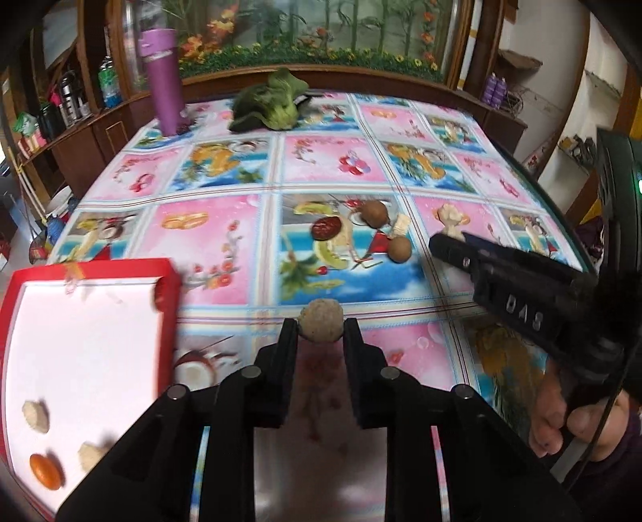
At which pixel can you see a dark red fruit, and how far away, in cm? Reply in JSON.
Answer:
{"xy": [326, 228], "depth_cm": 20.7}

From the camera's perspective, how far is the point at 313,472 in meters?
0.108

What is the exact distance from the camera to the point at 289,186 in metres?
0.257

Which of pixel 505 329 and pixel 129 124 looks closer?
pixel 505 329

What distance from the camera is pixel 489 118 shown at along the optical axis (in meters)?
0.959

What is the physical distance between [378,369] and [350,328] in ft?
0.099

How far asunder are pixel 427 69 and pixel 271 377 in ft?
4.986

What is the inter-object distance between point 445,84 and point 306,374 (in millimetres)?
1553

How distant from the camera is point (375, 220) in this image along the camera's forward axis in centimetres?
21.6

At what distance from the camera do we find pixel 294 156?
0.976ft

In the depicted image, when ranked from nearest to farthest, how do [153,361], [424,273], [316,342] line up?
[316,342] → [153,361] → [424,273]

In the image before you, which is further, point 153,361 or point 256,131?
point 256,131

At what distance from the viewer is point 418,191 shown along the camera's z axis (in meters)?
0.271

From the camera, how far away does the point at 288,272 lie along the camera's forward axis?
0.193 metres

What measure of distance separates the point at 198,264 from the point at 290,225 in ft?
0.297

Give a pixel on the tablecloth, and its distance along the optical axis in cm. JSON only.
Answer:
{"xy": [225, 241], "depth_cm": 20.8}

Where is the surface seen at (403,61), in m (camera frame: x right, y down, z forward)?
(0.448, -1.072, 0.908)

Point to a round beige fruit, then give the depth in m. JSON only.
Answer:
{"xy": [322, 320], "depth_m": 0.113}

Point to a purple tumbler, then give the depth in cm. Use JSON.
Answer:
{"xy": [163, 80], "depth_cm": 26.7}

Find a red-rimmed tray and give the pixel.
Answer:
(96, 268)

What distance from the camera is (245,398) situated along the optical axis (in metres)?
0.066

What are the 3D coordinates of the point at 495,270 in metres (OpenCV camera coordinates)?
(0.079, 0.002, 0.089)
